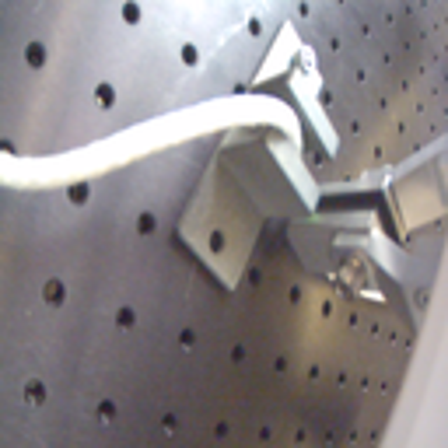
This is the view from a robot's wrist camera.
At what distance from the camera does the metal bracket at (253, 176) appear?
13.1cm
